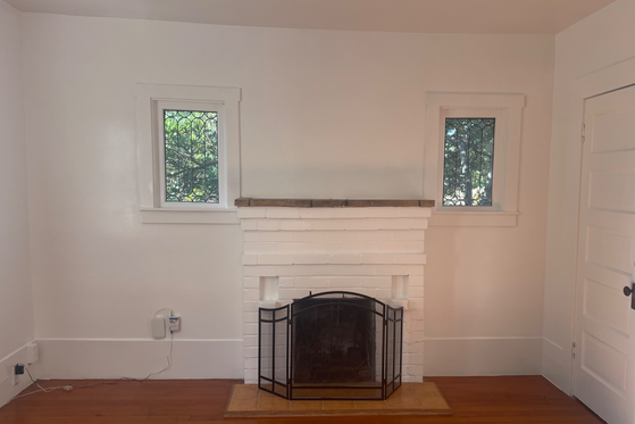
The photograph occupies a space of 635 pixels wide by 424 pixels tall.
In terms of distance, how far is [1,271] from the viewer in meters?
2.69

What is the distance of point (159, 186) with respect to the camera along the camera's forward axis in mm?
3020

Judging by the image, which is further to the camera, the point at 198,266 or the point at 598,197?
the point at 198,266

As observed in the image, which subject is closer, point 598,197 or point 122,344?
point 598,197

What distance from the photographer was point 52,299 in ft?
9.86

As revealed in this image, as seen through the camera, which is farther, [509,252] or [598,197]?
[509,252]

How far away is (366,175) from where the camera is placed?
116 inches

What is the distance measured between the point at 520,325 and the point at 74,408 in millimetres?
3274

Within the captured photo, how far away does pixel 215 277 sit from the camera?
3029 mm

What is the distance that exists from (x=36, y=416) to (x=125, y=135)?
1929 millimetres

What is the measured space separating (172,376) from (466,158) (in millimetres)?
2847

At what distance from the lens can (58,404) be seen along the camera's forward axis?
2740mm

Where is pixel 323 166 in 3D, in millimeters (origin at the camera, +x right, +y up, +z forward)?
(47, 346, 2953)

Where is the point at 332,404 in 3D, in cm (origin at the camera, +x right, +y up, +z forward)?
(10, -128, 263)

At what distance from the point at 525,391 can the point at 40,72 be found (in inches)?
166

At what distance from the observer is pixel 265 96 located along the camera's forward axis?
291 cm

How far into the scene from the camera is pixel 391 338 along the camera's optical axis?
2.74m

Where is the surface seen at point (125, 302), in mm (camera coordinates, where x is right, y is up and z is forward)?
(-1438, -681, 3020)

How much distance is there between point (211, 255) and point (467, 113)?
7.42ft

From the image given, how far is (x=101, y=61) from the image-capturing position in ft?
9.41

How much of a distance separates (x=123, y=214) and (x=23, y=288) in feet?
2.77
